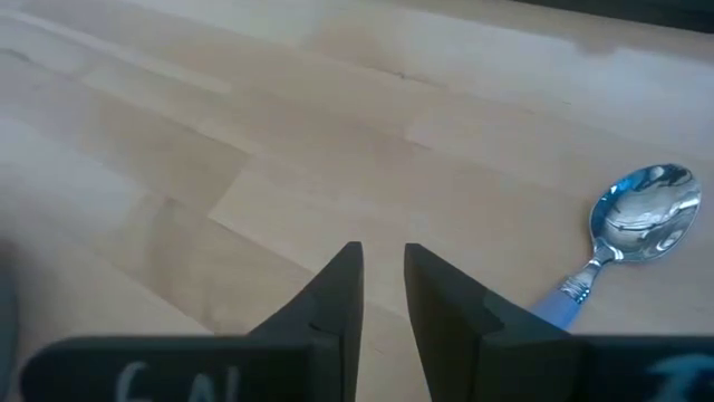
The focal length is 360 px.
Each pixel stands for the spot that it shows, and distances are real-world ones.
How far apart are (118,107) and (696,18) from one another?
39.0cm

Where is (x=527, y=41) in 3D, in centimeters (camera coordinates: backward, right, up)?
(-24.2, 11.3, 10.6)

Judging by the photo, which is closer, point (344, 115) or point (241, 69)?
point (344, 115)

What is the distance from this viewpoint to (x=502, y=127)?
0.694ft

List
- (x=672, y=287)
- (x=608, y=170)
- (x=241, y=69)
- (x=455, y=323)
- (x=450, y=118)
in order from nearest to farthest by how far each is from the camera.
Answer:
(x=455, y=323) < (x=672, y=287) < (x=608, y=170) < (x=450, y=118) < (x=241, y=69)

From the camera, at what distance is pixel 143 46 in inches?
12.14

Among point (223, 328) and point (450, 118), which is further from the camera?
point (450, 118)

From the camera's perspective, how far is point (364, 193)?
0.204 metres

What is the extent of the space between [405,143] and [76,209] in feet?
0.689

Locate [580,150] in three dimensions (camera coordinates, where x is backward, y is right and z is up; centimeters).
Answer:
(-19.6, 12.1, 2.7)

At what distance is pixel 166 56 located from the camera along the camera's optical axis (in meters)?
0.296

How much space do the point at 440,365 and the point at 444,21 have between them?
0.255 m

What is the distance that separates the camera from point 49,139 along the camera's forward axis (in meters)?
0.264

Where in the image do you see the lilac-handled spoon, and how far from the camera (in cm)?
(625, 228), 15.9 cm

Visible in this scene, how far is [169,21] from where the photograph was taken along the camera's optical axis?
32.2 centimetres

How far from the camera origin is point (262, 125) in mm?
242

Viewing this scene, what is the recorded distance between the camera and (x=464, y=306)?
6.7cm

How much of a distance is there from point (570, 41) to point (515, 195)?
0.125 m
